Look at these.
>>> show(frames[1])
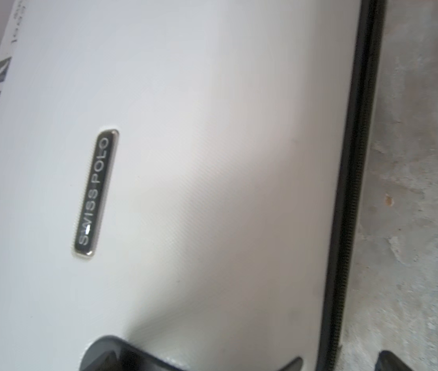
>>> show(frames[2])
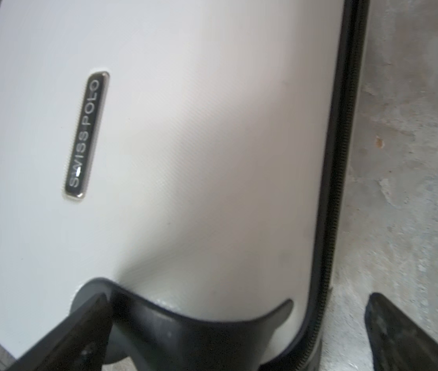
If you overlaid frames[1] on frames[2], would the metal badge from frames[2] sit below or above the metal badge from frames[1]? above
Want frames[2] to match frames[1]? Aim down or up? up
